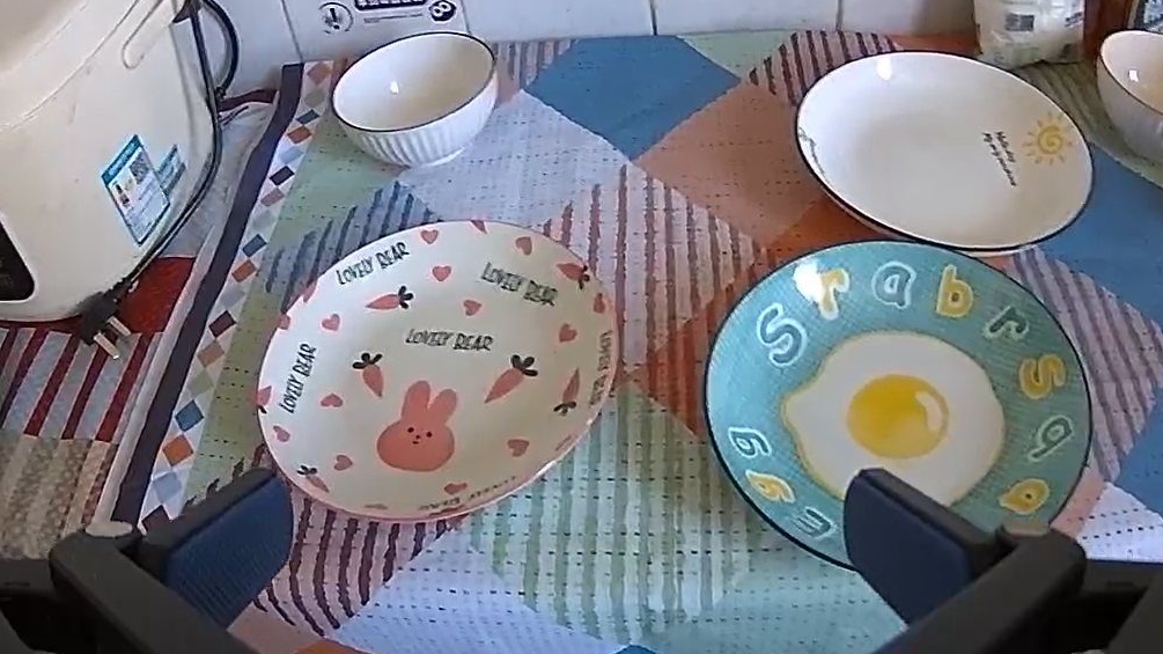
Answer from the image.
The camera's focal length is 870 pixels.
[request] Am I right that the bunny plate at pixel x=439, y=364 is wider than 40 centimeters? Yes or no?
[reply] No.
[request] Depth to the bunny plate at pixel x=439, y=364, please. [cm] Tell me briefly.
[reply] Around 48.2 centimeters.
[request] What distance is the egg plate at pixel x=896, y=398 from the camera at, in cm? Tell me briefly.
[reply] Estimated at 41.7 centimeters.
